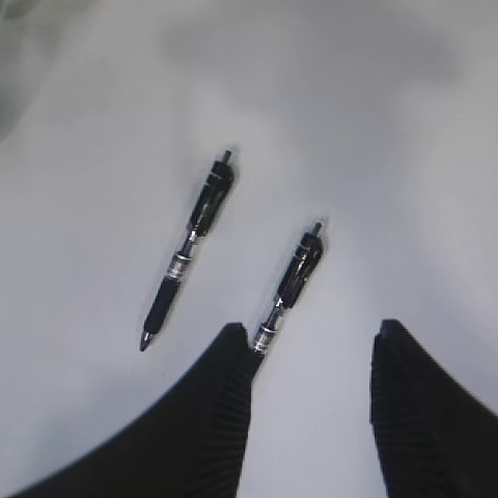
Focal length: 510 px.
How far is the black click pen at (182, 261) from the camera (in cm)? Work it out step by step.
Actual size ≈ 14.4 cm
Endpoints: (142, 349), (231, 156)
Size in the image = √((231 − 142)² + (349 − 156)²) = 213 px
Depth = focal length × actual size ÷ size in the image = 510 × 14.4 ÷ 213 = 34.5 cm
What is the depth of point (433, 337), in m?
0.31
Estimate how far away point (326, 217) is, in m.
0.32
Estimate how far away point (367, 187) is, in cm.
31.0
